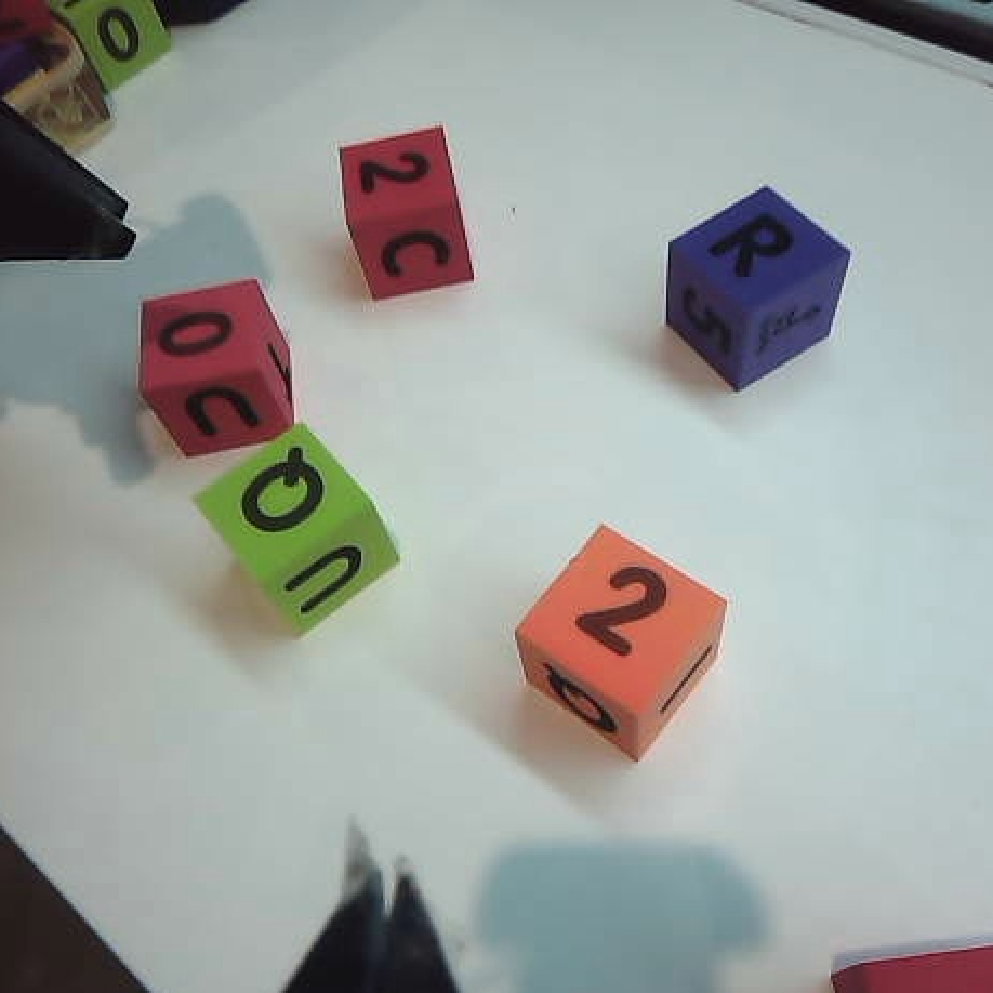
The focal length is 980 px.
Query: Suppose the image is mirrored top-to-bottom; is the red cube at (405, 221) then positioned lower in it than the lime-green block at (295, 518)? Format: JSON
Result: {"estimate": "yes"}
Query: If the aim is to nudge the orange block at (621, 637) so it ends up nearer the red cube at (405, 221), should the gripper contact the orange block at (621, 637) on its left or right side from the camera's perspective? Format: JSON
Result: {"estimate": "right"}
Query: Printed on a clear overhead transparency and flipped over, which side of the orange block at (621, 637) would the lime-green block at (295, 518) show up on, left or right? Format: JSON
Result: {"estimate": "right"}
